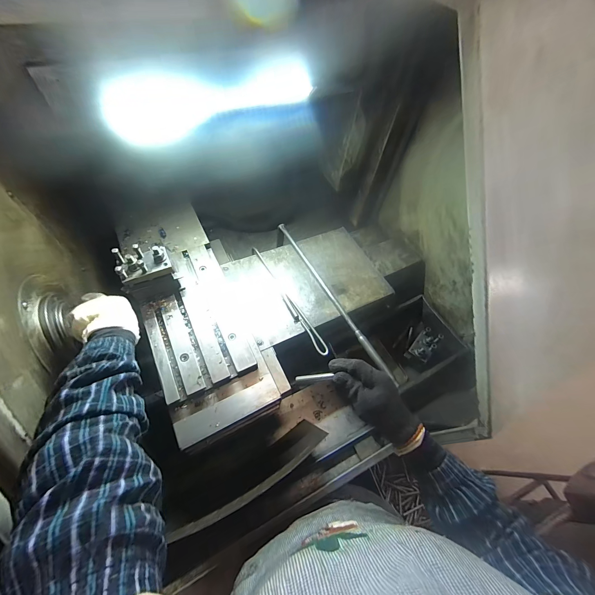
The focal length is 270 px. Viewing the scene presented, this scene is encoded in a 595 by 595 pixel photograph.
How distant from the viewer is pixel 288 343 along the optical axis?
0.779 meters

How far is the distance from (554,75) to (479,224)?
0.573 ft

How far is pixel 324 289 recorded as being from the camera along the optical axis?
0.782 metres

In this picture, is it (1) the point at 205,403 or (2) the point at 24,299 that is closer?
(2) the point at 24,299

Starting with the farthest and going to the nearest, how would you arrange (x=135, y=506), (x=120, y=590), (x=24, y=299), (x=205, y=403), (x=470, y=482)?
(x=205, y=403)
(x=24, y=299)
(x=470, y=482)
(x=135, y=506)
(x=120, y=590)

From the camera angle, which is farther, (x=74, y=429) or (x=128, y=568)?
(x=74, y=429)

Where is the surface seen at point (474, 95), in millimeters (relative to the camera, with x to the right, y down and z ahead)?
(167, -191, 259)

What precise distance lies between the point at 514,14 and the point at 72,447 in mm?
548

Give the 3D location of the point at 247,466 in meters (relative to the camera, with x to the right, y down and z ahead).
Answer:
(-0.136, 0.458, 0.746)

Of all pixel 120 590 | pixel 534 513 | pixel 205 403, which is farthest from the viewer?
pixel 534 513

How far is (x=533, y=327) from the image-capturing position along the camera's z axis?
1352 millimetres

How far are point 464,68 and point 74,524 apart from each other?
0.487m

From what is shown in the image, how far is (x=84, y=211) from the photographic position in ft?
2.289

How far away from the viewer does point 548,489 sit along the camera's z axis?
112.4 cm

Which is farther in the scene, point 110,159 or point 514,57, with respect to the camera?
point 110,159

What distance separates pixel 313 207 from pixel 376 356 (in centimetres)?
69.8

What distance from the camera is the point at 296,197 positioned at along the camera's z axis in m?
1.122

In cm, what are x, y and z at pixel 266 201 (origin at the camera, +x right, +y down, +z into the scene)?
(-13.1, -40.4, 115.3)

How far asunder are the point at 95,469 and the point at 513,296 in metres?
1.754

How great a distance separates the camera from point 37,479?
218 mm

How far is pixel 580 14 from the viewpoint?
276 mm

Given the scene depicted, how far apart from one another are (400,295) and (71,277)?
0.942 m

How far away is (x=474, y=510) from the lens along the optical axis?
348 mm
